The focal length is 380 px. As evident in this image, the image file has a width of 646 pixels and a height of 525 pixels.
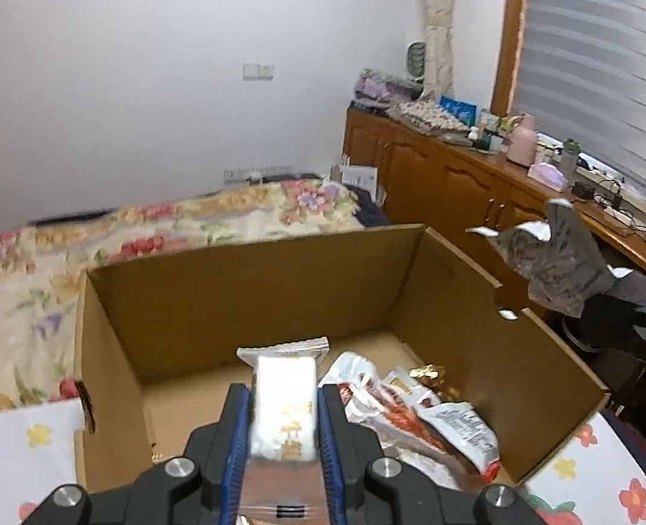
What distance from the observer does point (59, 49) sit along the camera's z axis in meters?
1.190

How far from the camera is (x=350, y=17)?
183.8 cm

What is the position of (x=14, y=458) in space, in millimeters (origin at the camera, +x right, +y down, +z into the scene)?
(-246, 153, 190)

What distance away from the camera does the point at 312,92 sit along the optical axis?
2.002 metres

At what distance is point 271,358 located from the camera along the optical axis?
0.403 ft

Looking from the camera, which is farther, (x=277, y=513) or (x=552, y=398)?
(x=552, y=398)

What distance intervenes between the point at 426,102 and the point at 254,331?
6.288ft

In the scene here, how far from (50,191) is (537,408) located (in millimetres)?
2056

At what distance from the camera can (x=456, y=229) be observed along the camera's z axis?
1.619m

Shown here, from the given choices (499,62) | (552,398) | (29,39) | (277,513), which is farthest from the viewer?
(499,62)

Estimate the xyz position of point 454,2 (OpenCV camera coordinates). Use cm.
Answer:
(78.8, -150.5, 166.9)

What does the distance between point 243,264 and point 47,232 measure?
104.3cm

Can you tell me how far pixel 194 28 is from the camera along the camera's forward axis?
1497 mm

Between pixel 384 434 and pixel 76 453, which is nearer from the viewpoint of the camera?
pixel 76 453

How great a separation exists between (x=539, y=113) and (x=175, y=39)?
1.803m

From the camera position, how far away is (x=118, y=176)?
5.547ft

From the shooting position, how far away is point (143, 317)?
26.2cm

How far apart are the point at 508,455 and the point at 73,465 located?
360 mm

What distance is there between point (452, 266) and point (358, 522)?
0.949 feet

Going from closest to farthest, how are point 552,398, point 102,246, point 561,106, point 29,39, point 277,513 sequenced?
point 277,513 < point 552,398 < point 102,246 < point 29,39 < point 561,106

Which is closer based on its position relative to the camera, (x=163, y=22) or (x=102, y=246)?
(x=102, y=246)

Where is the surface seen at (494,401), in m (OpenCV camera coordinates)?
(0.152, 0.116, 0.284)

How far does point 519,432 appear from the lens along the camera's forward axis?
25.7 centimetres
